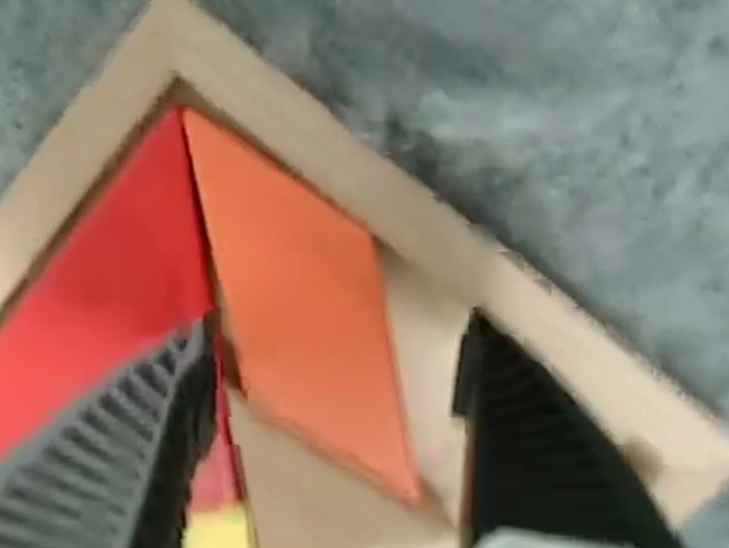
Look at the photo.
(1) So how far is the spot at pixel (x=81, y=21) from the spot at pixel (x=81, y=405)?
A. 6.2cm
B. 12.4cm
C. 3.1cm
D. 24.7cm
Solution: A. 6.2cm
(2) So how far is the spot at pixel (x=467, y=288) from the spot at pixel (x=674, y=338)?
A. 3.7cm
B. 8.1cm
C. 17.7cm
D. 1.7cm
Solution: A. 3.7cm
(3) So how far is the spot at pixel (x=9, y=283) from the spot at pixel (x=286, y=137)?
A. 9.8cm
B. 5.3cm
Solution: B. 5.3cm
